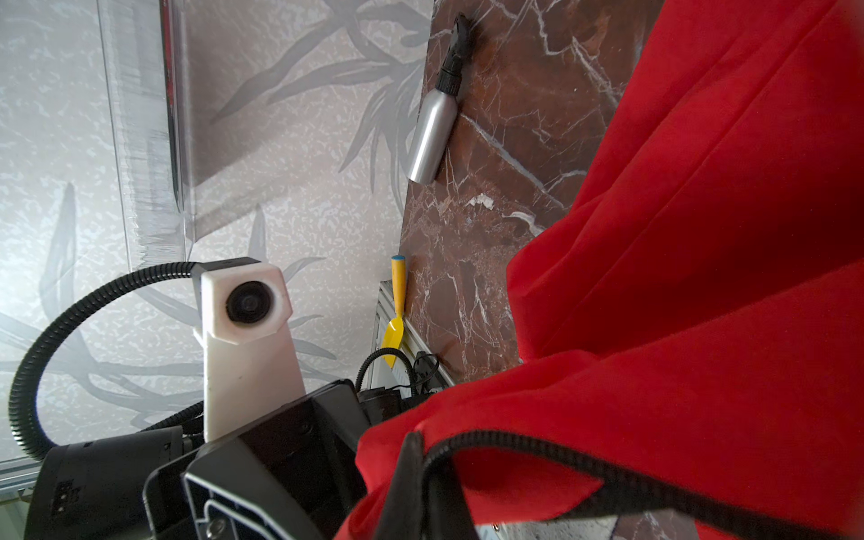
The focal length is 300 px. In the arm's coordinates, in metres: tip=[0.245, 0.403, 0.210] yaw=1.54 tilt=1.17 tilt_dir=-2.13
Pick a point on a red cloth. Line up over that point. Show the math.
Red cloth: at (730, 150)
Going straight down, the gripper lands at: (710, 364)
Gap right in the image ≈ 0.030 m
Gap up in the image ≈ 0.101 m
Image right, in the arm's axes = (cos(yaw), sin(yaw)) = (cos(1.54), sin(1.54)) = (0.031, 1.000)
Image up, in the arm's axes = (-sin(yaw), cos(yaw)) = (-1.000, 0.031)
Move = gap right · image right + gap up · image up = 0.030 · (0.031, 1.000) + 0.101 · (-1.000, 0.031) = (-0.100, 0.033) m
Target = tip + move = (0.245, 0.403) + (-0.100, 0.033) = (0.145, 0.436) m
Length of the move = √((-0.100)² + 0.033²) = 0.105 m
Lined up to begin with (within 0.02 m)? 0.105 ≥ 0.02, so no
